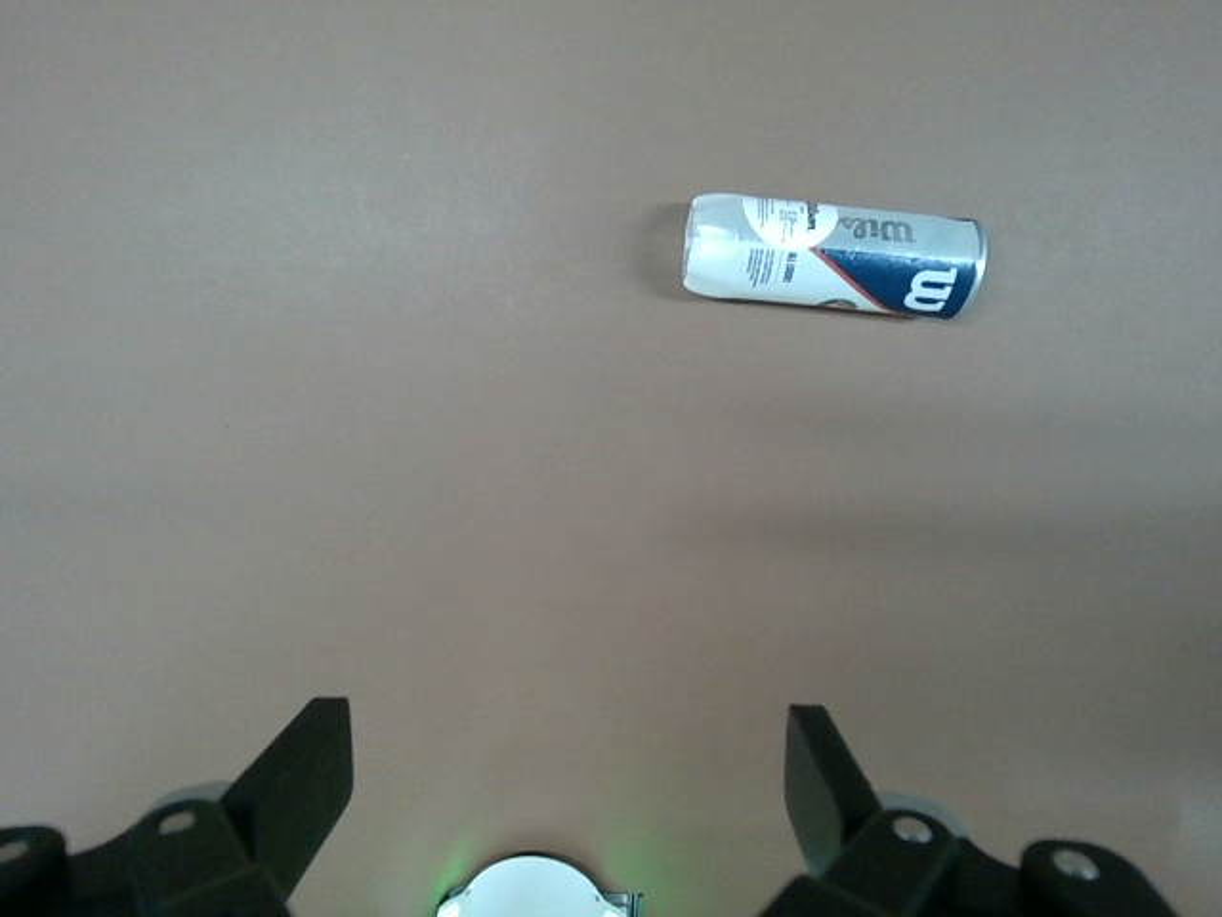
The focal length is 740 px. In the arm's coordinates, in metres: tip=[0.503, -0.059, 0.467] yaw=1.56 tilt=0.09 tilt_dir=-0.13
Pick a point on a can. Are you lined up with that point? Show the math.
Can: pixel (770, 249)
Spot straight below the gripper: (610, 440)
Gap right in the picture ≈ 0.117 m
Gap up in the picture ≈ 0.147 m
Picture right, in the arm's axes = (cos(yaw), sin(yaw)) = (cos(1.56), sin(1.56)) = (0.011, 1.000)
Picture up, in the arm's axes = (-sin(yaw), cos(yaw)) = (-1.000, 0.011)
Move = gap right × picture right + gap up × picture up = 0.117 × (0.011, 1.000) + 0.147 × (-1.000, 0.011) = (-0.146, 0.119) m
Target = tip + move = (0.503, -0.059) + (-0.146, 0.119) = (0.357, 0.060) m
Distance to move = √((-0.146)² + 0.119²) = 0.188 m
Lined up (within 0.02 m)? 0.188 ≥ 0.02, so no
